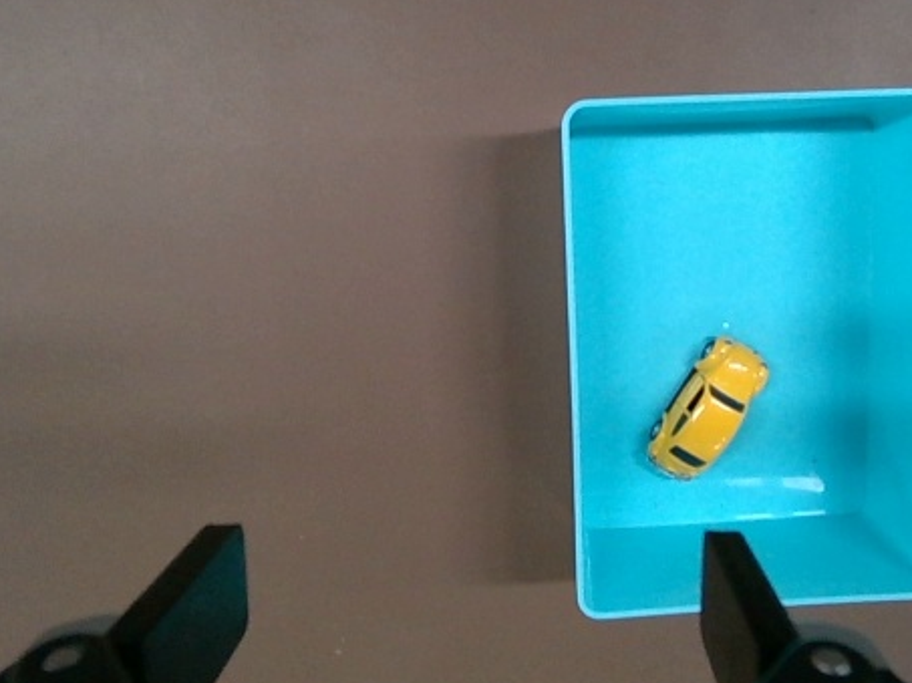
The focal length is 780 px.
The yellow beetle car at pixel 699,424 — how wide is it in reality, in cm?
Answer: 4.8cm
